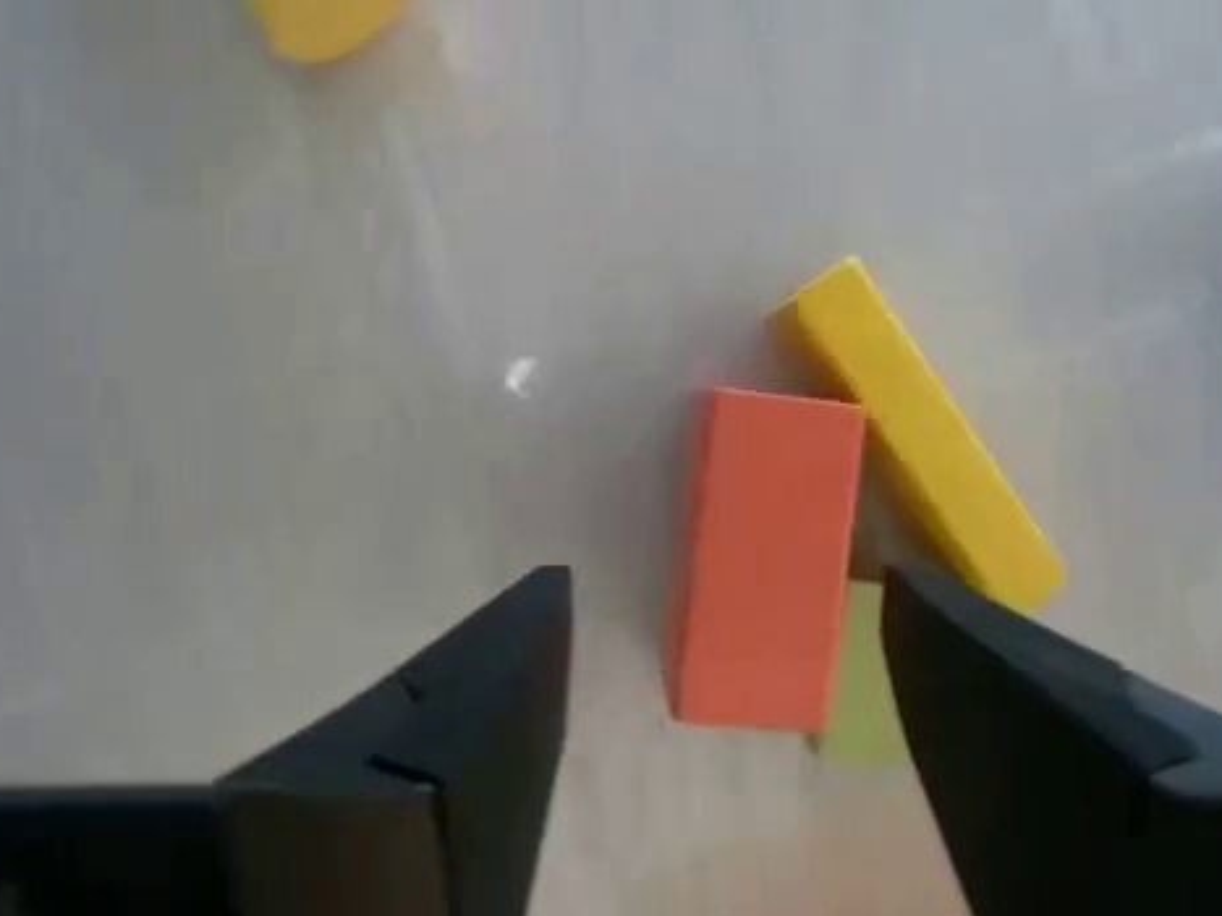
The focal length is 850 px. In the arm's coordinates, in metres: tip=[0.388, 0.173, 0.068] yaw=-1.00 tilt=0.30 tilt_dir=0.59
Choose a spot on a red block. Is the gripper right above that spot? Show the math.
Red block: at (762, 556)
Where the gripper would land: (728, 552)
Error right in the image ≈ 0.007 m
Error up in the image ≈ -0.001 m
Image right, in the arm's axes = (cos(yaw), sin(yaw)) = (cos(-1.00), sin(-1.00)) = (0.540, -0.841)
Image up, in the arm's axes = (-sin(yaw), cos(yaw)) = (0.841, 0.540)
Move = error right × image right + error up × image up = 0.007 × (0.540, -0.841) + (-0.001) × (0.841, 0.540) = (0.003, -0.006) m
New position = tip + move = (0.388, 0.173) + (0.003, -0.006) = (0.391, 0.167) m
Distance to move = √(0.003² + (-0.006)²) = 0.007 m
Lined up (within 0.02 m)? 0.007 < 0.02, so yes
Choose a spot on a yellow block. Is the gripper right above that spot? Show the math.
Yellow block: at (922, 467)
Where the gripper would land: (728, 552)
Error right in the image ≈ 0.037 m
Error up in the image ≈ 0.015 m
Image right, in the arm's axes = (cos(yaw), sin(yaw)) = (cos(-1.00), sin(-1.00)) = (0.540, -0.841)
Image up, in the arm's axes = (-sin(yaw), cos(yaw)) = (0.841, 0.540)
Move = error right × image right + error up × image up = 0.037 × (0.540, -0.841) + 0.015 × (0.841, 0.540) = (0.033, -0.023) m
New position = tip + move = (0.388, 0.173) + (0.033, -0.023) = (0.421, 0.150) m
Distance to move = √(0.033² + (-0.023)²) = 0.040 m
Lined up (within 0.02 m)? 0.040 ≥ 0.02, so no
